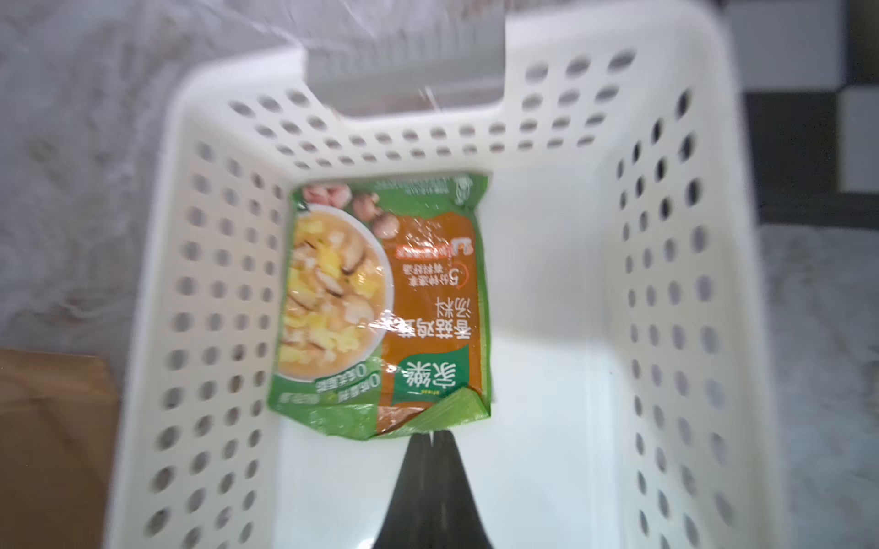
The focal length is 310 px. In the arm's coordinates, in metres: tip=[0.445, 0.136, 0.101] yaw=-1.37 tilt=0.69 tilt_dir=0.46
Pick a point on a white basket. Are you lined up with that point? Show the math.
White basket: pixel (624, 450)
Spot straight below the gripper: (461, 404)
Error right in the image ≈ 0.078 m
Error up in the image ≈ -0.019 m
Image right, in the arm's axes = (cos(yaw), sin(yaw)) = (cos(-1.37), sin(-1.37)) = (0.199, -0.980)
Image up, in the arm's axes = (-sin(yaw), cos(yaw)) = (0.980, 0.199)
Move = error right * image right + error up * image up = 0.078 * (0.199, -0.980) + (-0.019) * (0.980, 0.199) = (-0.003, -0.080) m
New position = tip + move = (0.445, 0.136) + (-0.003, -0.080) = (0.442, 0.056) m
Length of the move = sqrt((-0.003)^2 + (-0.080)^2) = 0.080 m
Lined up (within 0.02 m)? 0.080 >= 0.02, so no
